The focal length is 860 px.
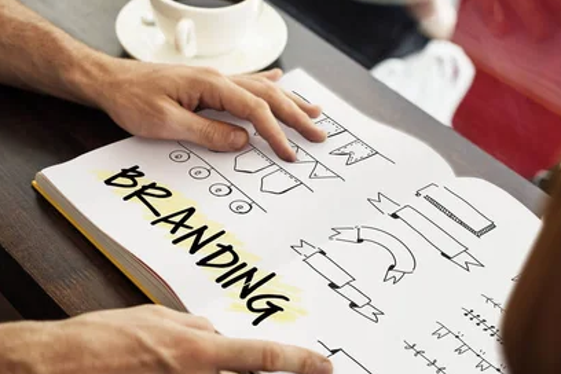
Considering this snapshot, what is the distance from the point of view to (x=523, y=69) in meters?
1.43

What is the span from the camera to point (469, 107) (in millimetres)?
1461

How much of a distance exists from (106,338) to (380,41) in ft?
4.33

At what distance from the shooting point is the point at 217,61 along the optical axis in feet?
3.09

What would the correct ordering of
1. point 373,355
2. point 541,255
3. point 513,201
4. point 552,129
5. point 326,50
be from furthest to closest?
point 552,129
point 326,50
point 513,201
point 373,355
point 541,255

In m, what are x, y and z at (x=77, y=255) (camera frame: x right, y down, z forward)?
(-0.17, 0.06, 0.74)

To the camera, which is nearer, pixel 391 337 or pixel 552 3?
pixel 391 337

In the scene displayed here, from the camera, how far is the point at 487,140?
1376mm

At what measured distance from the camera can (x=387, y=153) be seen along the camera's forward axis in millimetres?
835

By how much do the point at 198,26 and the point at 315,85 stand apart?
0.14m

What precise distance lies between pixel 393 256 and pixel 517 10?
834 millimetres

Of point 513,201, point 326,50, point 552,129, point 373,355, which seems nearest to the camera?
point 373,355

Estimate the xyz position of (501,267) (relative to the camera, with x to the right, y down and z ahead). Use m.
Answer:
(0.19, 0.07, 0.72)

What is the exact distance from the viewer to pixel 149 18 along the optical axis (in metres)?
0.98

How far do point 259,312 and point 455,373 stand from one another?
16 centimetres

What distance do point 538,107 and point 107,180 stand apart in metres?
0.83

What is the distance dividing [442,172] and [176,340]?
1.04 feet

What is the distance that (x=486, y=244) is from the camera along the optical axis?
74 cm

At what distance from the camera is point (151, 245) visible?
718mm

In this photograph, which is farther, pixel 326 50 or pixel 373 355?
pixel 326 50

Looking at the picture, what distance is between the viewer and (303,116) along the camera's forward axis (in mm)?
848

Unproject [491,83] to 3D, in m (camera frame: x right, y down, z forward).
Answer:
(0.36, -0.18, 1.46)

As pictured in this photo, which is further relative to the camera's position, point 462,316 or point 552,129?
point 552,129
